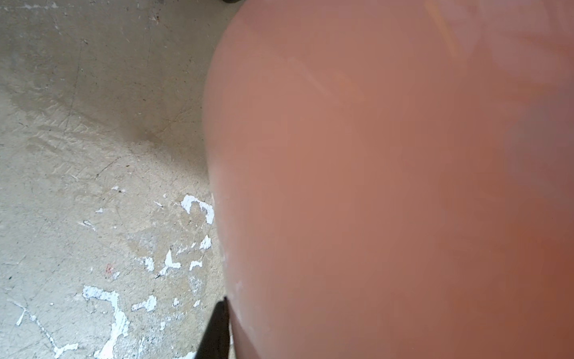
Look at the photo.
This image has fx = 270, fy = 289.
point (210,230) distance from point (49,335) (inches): 6.0
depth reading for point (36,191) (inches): 6.5
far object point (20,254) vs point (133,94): point (133,94)
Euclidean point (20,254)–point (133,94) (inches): 5.4
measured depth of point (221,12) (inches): 11.1
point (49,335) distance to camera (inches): 7.0
